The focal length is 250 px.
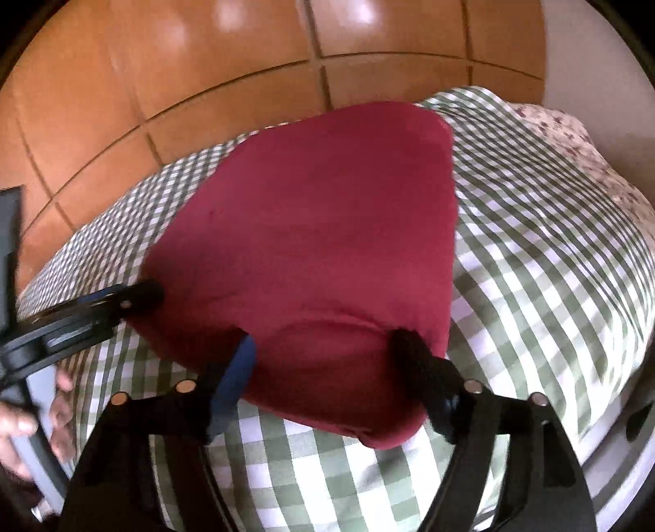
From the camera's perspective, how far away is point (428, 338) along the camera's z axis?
10.6cm

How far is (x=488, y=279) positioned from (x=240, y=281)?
0.152 m

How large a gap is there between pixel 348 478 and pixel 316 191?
16.6 cm

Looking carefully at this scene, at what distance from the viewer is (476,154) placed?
332 millimetres

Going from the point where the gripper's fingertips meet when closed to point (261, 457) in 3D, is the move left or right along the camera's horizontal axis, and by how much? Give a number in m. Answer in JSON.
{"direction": "left", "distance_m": 0.032}

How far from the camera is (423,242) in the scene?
13.2cm

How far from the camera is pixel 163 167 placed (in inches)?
18.13

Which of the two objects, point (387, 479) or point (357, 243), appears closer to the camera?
point (387, 479)

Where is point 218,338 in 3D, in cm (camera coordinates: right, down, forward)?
(-5.3, 3.2, 11.5)

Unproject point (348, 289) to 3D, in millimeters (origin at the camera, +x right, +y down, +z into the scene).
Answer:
(11, 7, 120)

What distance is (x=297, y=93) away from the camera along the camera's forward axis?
435mm

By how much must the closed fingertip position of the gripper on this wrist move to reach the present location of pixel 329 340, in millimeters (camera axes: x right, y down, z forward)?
(1, -8, -23)

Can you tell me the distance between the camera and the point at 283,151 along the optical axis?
0.197 meters

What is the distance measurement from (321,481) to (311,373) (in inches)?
2.15

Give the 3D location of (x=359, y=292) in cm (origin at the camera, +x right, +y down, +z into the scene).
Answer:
(1.6, 0.9, 11.8)

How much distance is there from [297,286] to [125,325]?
170mm

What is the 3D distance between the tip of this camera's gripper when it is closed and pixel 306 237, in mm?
60

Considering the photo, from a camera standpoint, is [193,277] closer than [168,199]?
Yes

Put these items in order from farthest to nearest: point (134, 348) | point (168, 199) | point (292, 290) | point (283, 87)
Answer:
1. point (283, 87)
2. point (168, 199)
3. point (134, 348)
4. point (292, 290)

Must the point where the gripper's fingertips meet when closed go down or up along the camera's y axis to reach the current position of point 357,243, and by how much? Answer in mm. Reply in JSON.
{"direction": "up", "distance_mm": 53}

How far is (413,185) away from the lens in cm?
15.4

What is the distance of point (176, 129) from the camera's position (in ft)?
1.354

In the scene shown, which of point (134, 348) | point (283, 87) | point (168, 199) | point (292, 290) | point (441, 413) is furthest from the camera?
point (283, 87)

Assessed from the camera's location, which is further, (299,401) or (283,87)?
(283,87)

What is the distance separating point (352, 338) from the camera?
0.348 feet

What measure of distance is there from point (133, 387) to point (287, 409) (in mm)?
126

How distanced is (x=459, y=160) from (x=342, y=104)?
31.0cm
